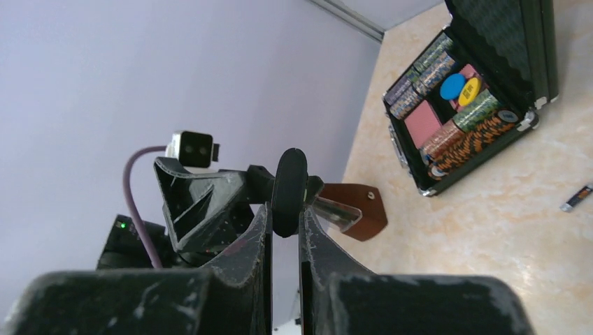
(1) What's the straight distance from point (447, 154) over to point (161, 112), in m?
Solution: 0.613 meters.
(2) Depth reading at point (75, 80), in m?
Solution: 0.634 meters.
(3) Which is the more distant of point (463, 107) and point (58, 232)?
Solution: Point (58, 232).
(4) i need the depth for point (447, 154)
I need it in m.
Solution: 0.508 meters.
